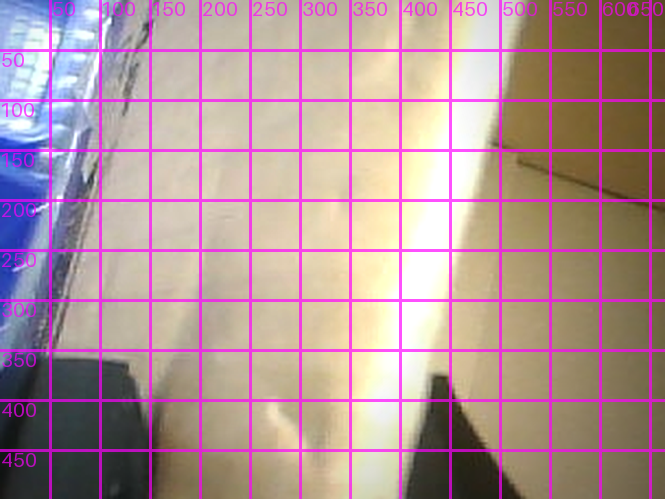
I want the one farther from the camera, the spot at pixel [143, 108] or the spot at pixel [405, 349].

The spot at pixel [143, 108].

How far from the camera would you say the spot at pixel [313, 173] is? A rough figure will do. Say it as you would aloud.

Three inches.

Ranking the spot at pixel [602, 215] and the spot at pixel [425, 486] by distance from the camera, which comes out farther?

The spot at pixel [602, 215].

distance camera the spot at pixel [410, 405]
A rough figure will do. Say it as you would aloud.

Three inches.

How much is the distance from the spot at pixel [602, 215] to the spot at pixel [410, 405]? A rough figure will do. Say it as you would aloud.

Thirteen inches.

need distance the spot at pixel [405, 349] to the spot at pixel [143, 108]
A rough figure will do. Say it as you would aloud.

Five inches.

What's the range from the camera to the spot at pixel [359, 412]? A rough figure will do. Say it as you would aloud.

Three inches.

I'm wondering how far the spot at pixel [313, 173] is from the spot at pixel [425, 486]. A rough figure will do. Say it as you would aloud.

One inch.

